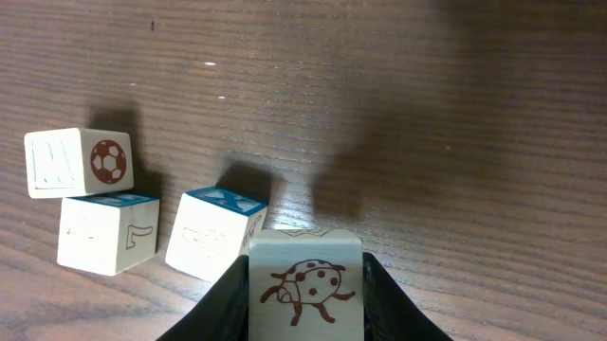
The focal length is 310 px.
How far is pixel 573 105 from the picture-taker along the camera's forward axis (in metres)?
0.12

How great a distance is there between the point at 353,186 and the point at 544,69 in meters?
0.09

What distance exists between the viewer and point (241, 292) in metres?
0.08

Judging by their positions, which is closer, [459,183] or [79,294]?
[459,183]

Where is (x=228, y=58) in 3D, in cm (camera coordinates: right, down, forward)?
(-3.5, -5.4, 14.9)

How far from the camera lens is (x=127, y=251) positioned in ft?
0.45

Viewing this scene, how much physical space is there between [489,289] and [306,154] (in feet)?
0.32

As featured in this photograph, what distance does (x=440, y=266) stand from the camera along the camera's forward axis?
0.13m

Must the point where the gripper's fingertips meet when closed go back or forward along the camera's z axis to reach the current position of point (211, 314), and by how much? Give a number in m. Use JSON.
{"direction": "back", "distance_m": 0.034}

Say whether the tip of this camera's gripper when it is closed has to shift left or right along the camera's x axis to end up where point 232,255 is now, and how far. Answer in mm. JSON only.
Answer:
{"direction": "left", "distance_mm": 26}

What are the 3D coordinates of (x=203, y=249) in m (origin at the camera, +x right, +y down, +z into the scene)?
(-0.039, 0.032, 0.122)

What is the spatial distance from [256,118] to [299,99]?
0.02m

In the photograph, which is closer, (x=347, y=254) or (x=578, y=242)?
(x=347, y=254)

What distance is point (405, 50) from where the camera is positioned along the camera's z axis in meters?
0.13

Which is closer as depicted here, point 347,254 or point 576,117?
point 347,254

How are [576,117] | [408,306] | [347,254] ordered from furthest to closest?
[576,117] → [347,254] → [408,306]

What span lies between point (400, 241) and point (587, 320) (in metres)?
0.08

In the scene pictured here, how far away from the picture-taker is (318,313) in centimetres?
8.3

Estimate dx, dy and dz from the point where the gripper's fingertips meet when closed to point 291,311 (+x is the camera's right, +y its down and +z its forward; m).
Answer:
(-0.002, 0.004, -0.011)

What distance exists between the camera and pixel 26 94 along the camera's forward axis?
0.17 meters

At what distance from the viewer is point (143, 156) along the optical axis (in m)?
0.16

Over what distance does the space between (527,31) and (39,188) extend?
22.1 centimetres

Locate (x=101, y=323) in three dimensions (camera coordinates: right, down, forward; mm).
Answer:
(-109, 85, 168)

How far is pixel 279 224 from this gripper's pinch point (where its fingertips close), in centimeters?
5.4

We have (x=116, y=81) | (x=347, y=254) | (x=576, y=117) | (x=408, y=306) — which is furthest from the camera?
(x=116, y=81)

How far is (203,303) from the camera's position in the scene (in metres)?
0.07

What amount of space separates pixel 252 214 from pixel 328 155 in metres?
0.04
